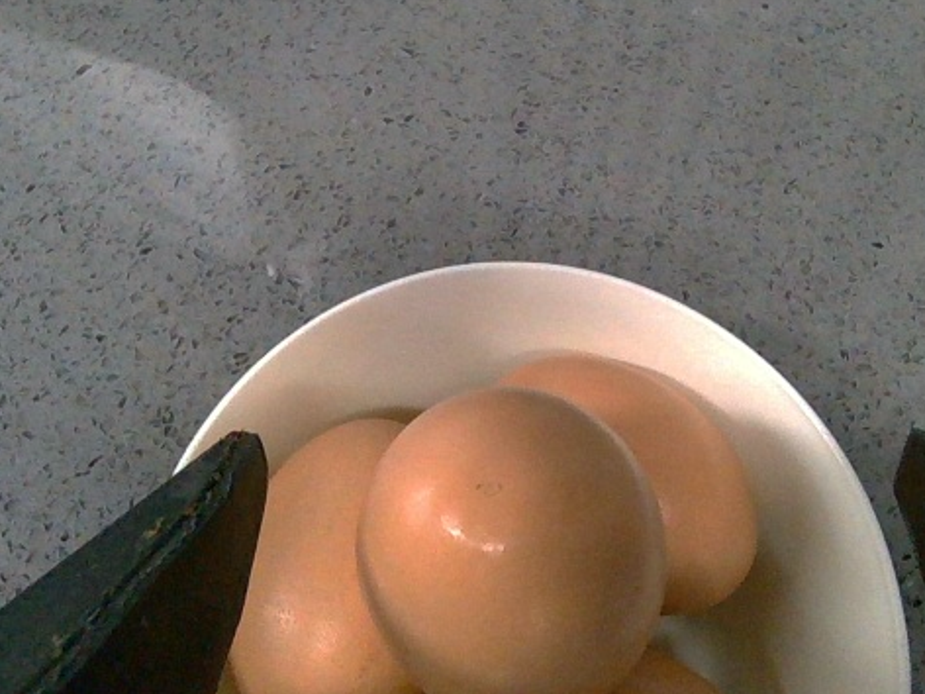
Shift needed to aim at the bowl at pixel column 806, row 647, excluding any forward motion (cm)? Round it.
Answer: Move the gripper 4 centimetres to the right and 5 centimetres down.
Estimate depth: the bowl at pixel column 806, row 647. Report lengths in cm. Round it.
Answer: Looks like 13 centimetres.
